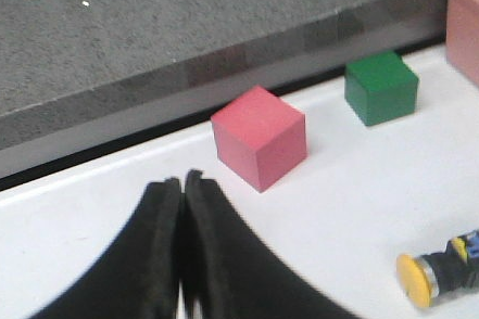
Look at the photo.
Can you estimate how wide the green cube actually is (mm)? 71 mm
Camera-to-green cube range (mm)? 493 mm
